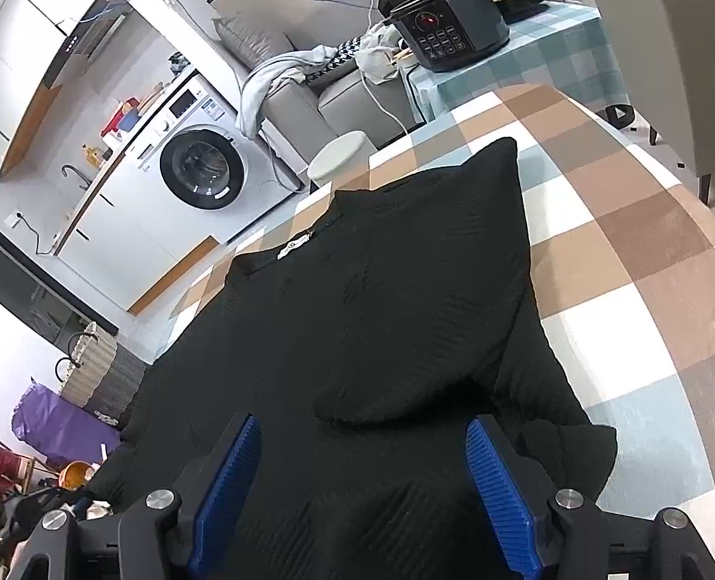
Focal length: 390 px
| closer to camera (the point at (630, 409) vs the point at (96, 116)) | The point at (630, 409). |
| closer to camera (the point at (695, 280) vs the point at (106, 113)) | The point at (695, 280). |
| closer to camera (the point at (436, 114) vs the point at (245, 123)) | The point at (436, 114). |
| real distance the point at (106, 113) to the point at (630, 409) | 3.335 metres. |
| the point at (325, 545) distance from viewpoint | 0.189 metres. |
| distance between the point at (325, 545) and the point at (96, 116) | 3.334 metres. |
